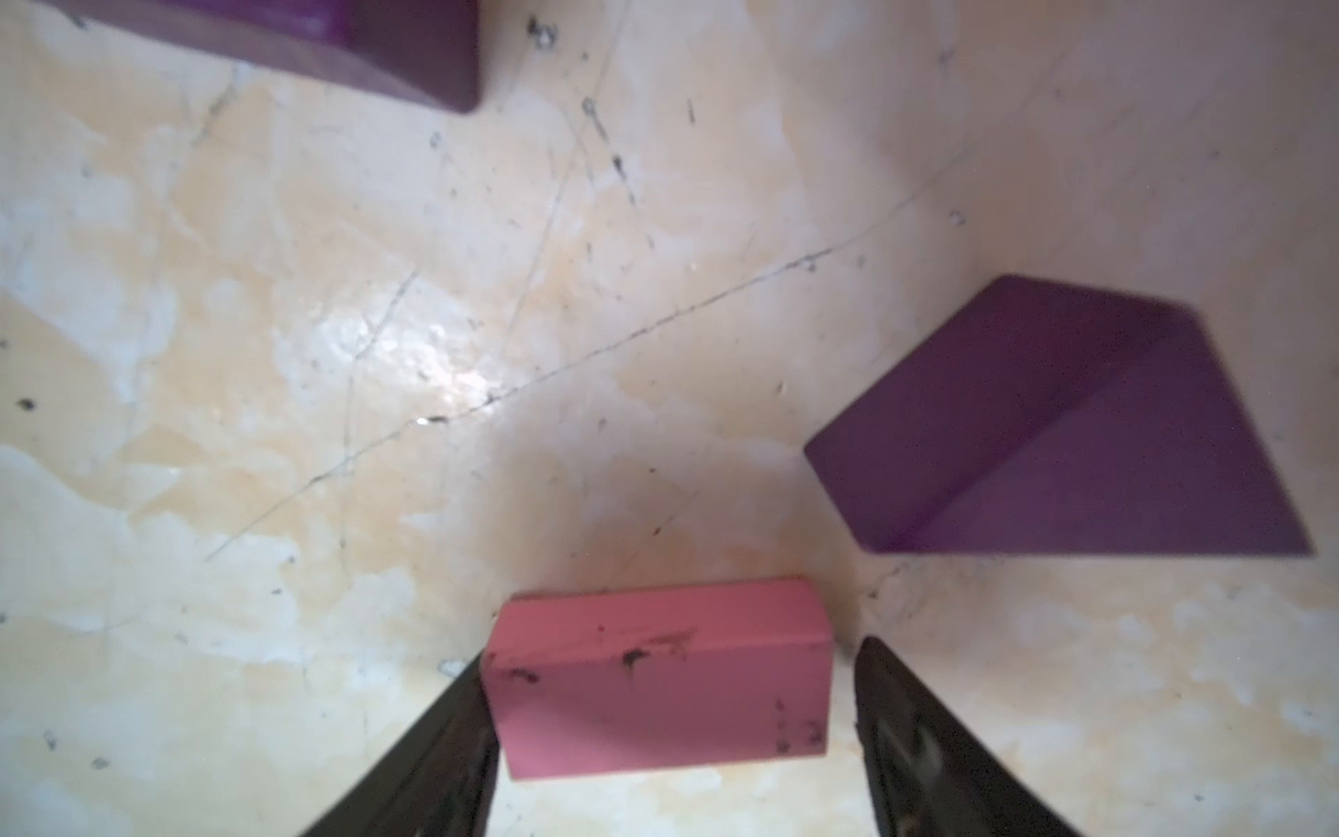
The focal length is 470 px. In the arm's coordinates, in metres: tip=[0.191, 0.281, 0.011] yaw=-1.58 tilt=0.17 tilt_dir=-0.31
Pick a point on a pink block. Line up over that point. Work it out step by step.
Pink block: at (656, 677)
Where the gripper would land: (671, 682)
Offset right in the image ~ -0.003 m
Offset up in the image ~ 0.015 m
Image right, in the arm's axes = (cos(yaw), sin(yaw)) = (cos(-1.58), sin(-1.58)) = (-0.009, -1.000)
Image up, in the arm's axes = (-sin(yaw), cos(yaw)) = (1.000, -0.009)
Move = offset right * image right + offset up * image up = -0.003 * (-0.009, -1.000) + 0.015 * (1.000, -0.009) = (0.015, 0.003) m
Goal = tip + move = (0.191, 0.281) + (0.015, 0.003) = (0.206, 0.284) m
Length of the move = sqrt(0.015**2 + 0.003**2) = 0.015 m
Lined up before moving (within 0.02 m)? 0.015 < 0.02, so yes
